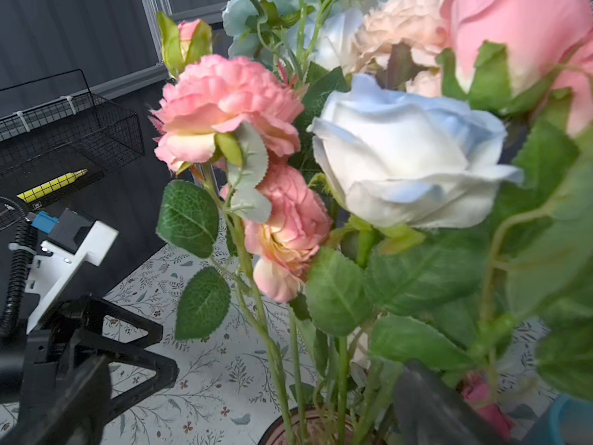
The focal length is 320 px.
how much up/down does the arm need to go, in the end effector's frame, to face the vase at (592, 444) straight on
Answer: down by 6.2 inches
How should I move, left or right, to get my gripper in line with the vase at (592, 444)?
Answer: right
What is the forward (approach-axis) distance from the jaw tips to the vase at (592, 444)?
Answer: 2.7 inches
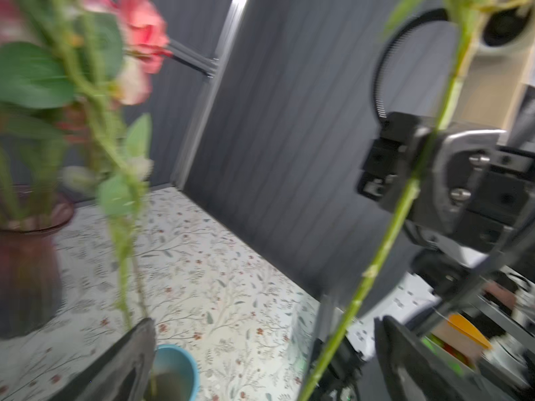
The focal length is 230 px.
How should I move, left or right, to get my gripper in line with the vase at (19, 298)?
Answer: left
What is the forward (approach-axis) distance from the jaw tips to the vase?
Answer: 6.6 inches
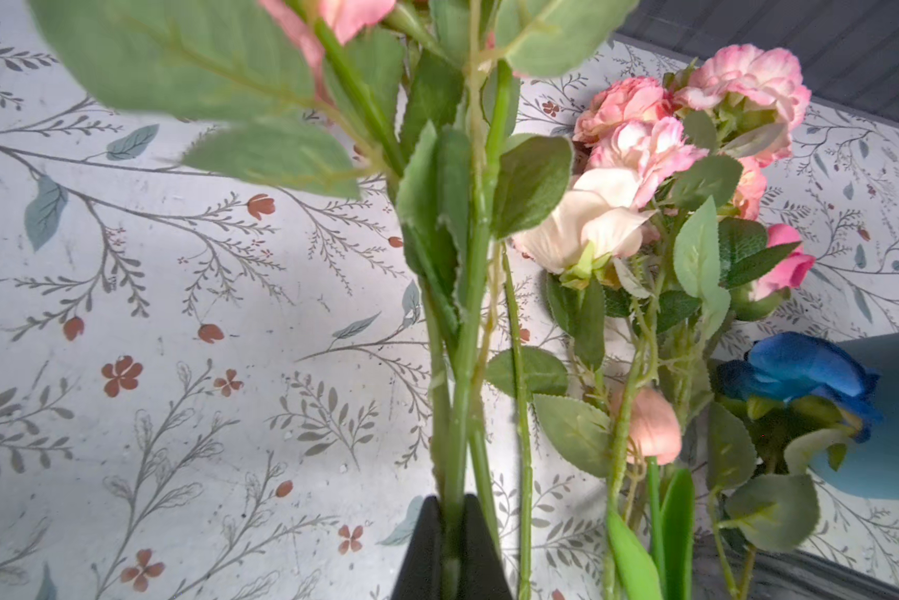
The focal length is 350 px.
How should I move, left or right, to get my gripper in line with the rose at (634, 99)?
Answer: right
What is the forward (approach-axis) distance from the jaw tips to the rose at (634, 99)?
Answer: 8.2 inches
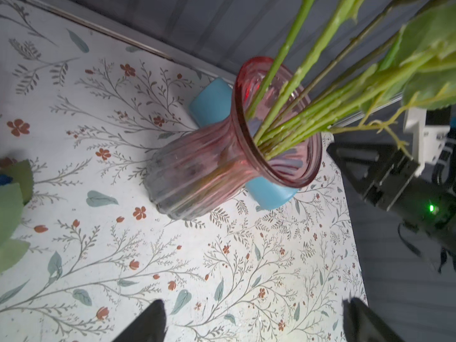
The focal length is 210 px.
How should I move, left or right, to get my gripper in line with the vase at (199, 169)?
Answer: left
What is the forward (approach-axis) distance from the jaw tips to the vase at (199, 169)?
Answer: 4.8 inches
